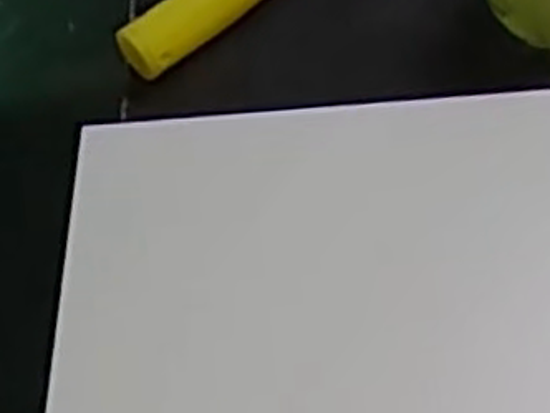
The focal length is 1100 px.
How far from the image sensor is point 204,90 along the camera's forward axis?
585mm

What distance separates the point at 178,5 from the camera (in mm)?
577

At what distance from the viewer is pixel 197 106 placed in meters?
0.58

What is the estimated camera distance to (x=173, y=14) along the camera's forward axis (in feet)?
1.90

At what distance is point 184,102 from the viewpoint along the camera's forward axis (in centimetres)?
57.9

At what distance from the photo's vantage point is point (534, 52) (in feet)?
1.87

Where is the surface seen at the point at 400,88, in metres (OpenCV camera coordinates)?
(0.066, -0.062, 0.580)

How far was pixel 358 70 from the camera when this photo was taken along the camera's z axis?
23.05 inches

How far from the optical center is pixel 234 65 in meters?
0.59

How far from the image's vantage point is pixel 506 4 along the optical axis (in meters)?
0.54
